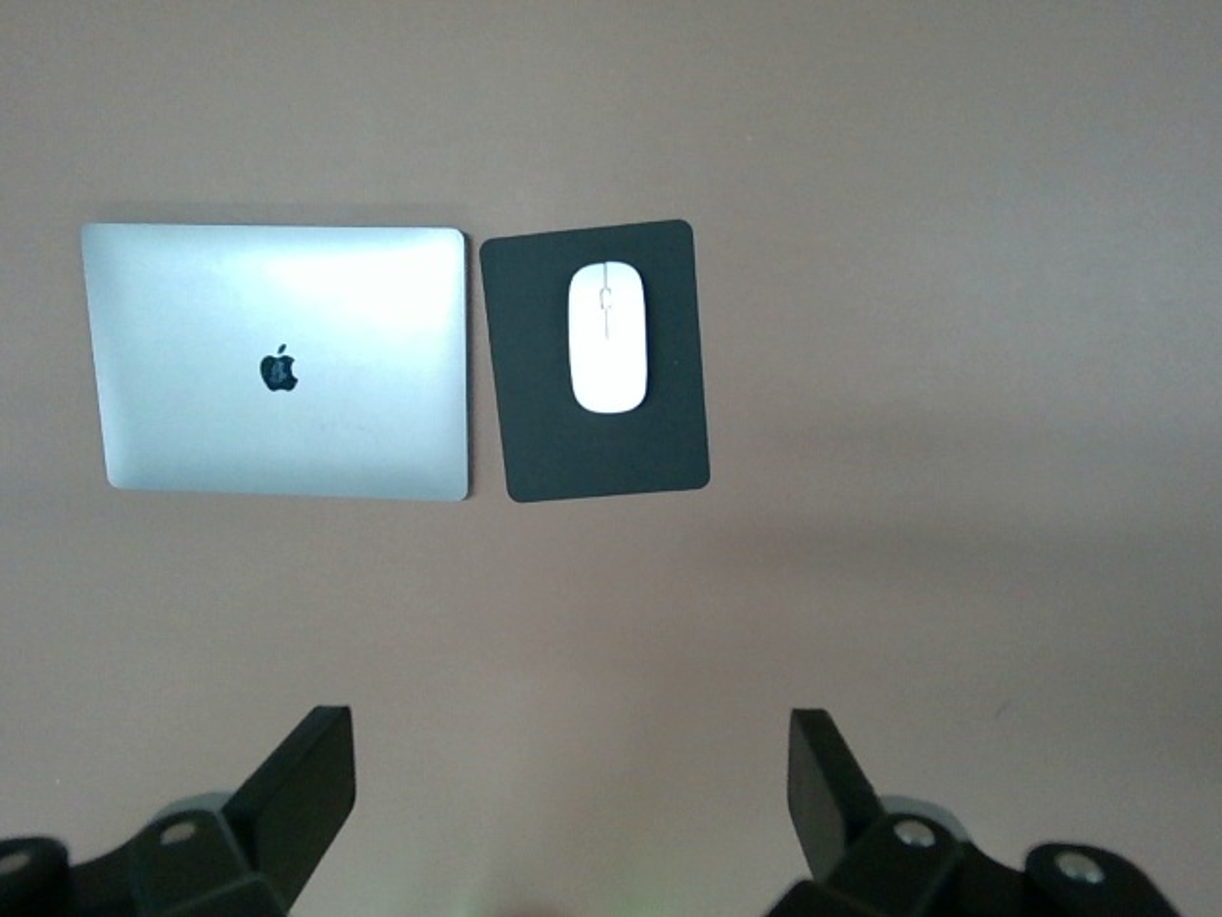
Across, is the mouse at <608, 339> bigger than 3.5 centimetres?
Yes
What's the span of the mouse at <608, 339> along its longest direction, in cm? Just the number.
11.3
